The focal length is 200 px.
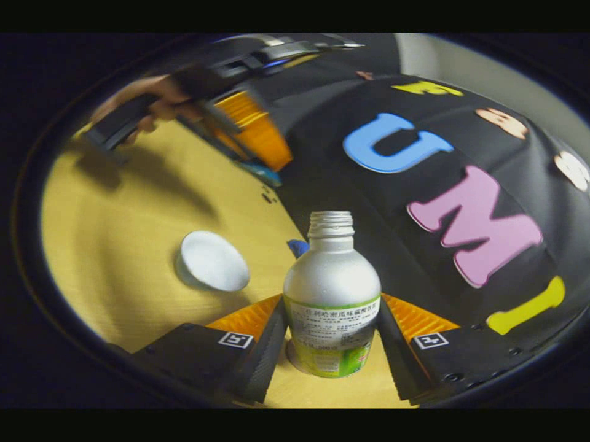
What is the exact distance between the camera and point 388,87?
46.9cm

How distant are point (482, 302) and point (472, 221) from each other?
0.27 metres

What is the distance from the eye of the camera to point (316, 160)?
636mm

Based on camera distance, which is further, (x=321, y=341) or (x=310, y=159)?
(x=310, y=159)

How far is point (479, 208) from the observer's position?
1.147 ft

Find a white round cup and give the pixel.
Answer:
[212, 261]

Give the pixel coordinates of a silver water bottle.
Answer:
(332, 289)

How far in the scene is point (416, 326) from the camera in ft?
0.25

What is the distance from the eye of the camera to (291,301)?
11.4 centimetres

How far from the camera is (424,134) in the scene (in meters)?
0.44

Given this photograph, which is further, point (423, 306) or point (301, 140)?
point (301, 140)

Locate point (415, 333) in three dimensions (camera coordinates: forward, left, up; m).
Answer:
(0.070, -0.058, -0.066)

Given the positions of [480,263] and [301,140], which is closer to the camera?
[480,263]

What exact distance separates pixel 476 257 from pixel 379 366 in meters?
0.42

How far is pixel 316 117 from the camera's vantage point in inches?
23.74

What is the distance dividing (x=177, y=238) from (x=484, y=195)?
0.69 m

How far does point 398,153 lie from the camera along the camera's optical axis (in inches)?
18.92

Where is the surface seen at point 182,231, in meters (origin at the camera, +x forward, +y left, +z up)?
(0.238, 0.158, -0.015)

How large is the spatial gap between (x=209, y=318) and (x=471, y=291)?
1.951ft
